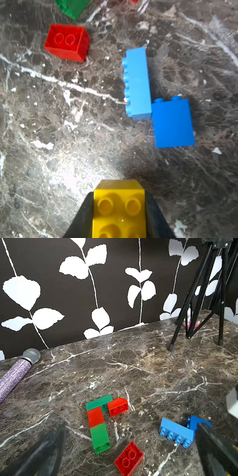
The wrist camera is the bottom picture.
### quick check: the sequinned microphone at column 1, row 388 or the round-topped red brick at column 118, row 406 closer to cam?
The round-topped red brick.

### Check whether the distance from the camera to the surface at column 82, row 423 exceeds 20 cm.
Yes.

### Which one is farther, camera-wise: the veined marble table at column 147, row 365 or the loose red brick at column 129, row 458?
The veined marble table.

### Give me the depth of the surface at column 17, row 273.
42.3 cm.

